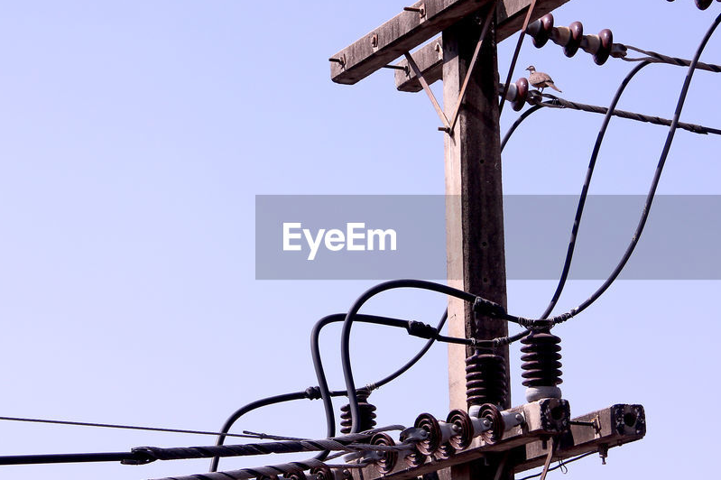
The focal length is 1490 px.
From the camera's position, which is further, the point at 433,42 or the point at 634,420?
the point at 433,42

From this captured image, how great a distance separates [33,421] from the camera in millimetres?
7217

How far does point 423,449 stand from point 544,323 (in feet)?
3.03

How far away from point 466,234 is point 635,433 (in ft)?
5.08

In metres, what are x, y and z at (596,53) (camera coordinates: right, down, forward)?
(1.48, -1.17, 9.35)

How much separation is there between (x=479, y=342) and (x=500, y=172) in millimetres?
1043

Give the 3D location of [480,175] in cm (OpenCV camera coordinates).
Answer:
(67, -36, 838)

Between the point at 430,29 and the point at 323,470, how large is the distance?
265 cm

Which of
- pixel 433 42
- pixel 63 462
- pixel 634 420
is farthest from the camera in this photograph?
pixel 433 42

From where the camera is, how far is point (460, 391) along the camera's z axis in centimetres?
809

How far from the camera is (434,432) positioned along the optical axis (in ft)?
25.2

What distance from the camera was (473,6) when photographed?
8.52m

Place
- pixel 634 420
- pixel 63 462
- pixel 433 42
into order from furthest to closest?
pixel 433 42
pixel 634 420
pixel 63 462

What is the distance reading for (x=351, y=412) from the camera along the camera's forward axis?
794 cm

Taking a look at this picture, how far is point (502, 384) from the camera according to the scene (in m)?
8.01

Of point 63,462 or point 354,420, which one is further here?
point 354,420

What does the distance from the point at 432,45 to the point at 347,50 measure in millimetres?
658

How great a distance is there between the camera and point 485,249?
828 centimetres

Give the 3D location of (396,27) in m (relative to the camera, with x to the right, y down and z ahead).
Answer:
(0.22, -1.28, 8.97)

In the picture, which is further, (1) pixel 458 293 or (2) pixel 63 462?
(1) pixel 458 293

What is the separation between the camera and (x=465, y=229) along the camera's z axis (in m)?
8.27

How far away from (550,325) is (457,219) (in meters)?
0.86

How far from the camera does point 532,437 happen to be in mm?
7498
